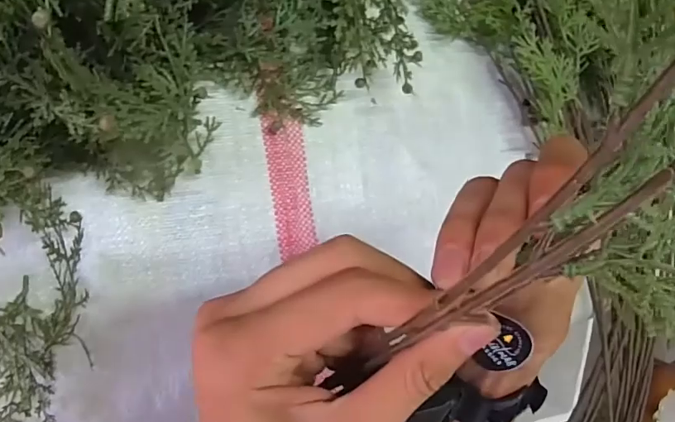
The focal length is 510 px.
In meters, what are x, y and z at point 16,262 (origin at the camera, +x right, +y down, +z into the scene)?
(-0.208, 0.034, 0.283)

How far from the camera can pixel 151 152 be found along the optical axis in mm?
295

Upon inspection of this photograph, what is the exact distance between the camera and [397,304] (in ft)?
0.524

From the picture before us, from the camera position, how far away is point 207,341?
151 mm

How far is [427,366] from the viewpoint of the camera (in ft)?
0.524

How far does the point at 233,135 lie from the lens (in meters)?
0.340

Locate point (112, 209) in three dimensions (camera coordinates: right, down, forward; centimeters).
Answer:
(-14.6, -0.1, 31.0)

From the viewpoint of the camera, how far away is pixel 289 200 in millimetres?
353

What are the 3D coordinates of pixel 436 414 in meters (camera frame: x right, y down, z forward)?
(0.061, 0.117, 0.279)

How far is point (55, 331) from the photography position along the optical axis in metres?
0.273

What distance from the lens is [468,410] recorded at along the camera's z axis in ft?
0.962

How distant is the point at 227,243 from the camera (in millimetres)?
338
